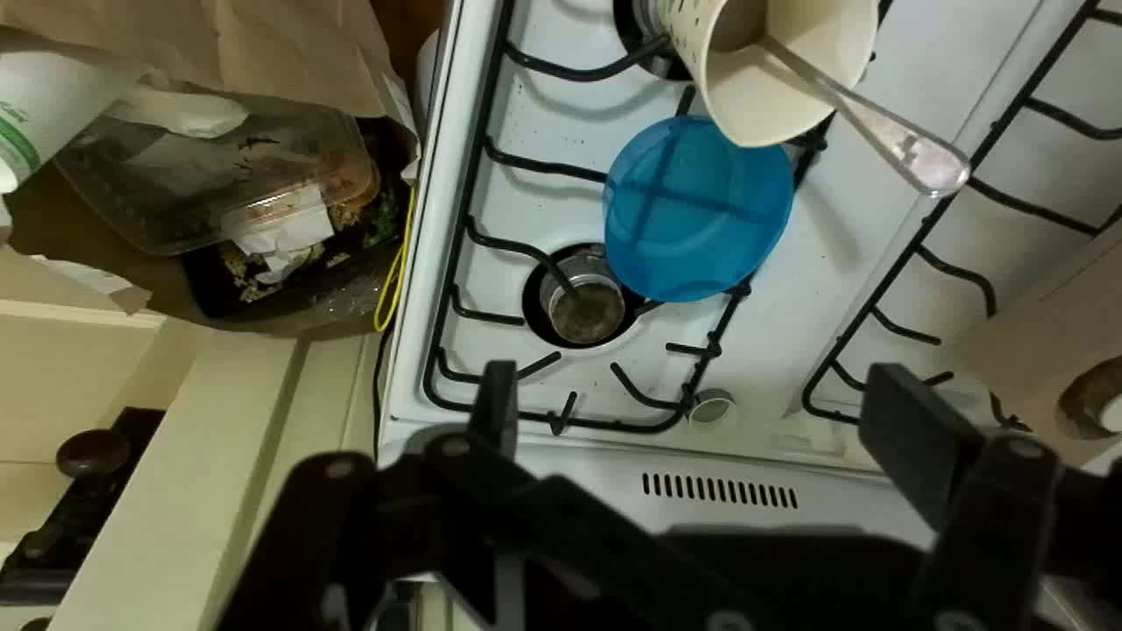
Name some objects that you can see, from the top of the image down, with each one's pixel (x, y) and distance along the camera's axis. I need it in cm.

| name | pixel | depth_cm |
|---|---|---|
| brown paper bag | [335, 53] | 43.1 |
| white paper cup | [50, 92] | 38.9 |
| white paper cup | [755, 100] | 36.9 |
| white gas stove | [515, 153] | 43.6 |
| metal spoon | [933, 166] | 33.3 |
| clear plastic container | [166, 193] | 58.1 |
| blue plastic lid | [692, 213] | 43.8 |
| crumpled white napkin | [285, 244] | 63.0 |
| brown paper bag | [1050, 356] | 47.0 |
| small metal cap | [710, 407] | 57.5 |

